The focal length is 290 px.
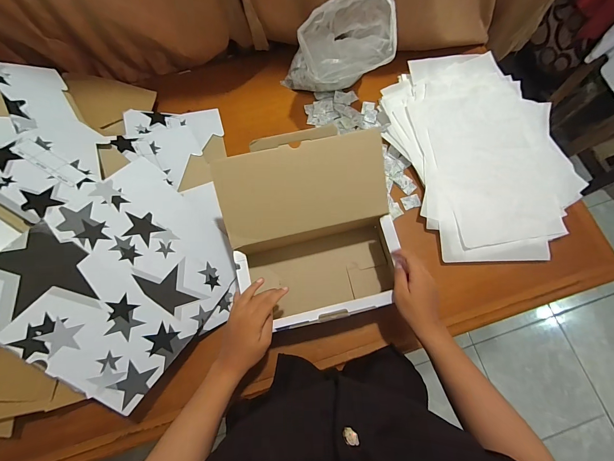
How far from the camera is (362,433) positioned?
0.239 m

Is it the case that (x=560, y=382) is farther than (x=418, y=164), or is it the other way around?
(x=560, y=382)

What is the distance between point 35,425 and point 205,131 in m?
0.637

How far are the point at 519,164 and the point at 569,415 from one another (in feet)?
3.838

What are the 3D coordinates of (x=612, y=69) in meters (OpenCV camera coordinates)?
(0.781, -0.411, 0.736)

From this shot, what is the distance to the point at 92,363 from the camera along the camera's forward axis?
1.365 feet

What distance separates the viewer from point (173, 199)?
0.536 m

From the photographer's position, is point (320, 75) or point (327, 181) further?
point (320, 75)

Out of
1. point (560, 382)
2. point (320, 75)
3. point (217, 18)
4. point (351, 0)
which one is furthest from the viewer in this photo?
point (560, 382)

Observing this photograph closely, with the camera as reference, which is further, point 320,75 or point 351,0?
point 320,75

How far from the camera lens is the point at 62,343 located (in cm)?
40.3

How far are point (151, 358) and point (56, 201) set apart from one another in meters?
0.276

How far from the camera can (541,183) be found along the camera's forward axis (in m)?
0.603

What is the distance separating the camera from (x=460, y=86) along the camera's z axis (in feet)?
2.171

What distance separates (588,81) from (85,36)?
1.616 m

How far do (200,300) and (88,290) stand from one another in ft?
0.536

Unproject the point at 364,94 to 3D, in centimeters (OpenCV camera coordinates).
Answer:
(13.9, -32.8, 69.8)

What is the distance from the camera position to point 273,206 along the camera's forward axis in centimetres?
48.5

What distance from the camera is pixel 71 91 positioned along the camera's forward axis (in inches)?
22.37

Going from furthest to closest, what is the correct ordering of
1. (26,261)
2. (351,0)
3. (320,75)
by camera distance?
(320,75)
(351,0)
(26,261)

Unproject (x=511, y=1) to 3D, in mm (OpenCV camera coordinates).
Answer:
(484, -541, 682)

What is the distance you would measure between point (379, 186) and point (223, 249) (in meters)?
0.317

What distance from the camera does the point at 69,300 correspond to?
0.412m
